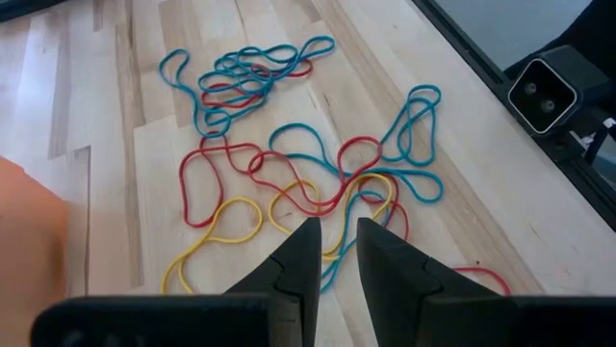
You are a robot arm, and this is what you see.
Prompt: Give the depth of point (110, 36) relative to the camera. Report lengths in m.
Response: 0.379m

Prompt: What's the camera's distance to point (300, 258)? Report lengths in m.
Response: 0.073m

Prompt: How far is point (492, 279) from where the picture was taken? Report lengths in m.
Response: 0.201m

Prompt: Is point (135, 56) more than 0.14m from where the picture was taken? Write 1 for yes and 0 for no.
Response: 1

Prompt: Has point (347, 228) got more than 0.5m of space between it and the camera? Write 1 for yes and 0 for no.
Response: 0

Prompt: What is the depth value of point (555, 270)? Report lengths in m.
Response: 0.198m

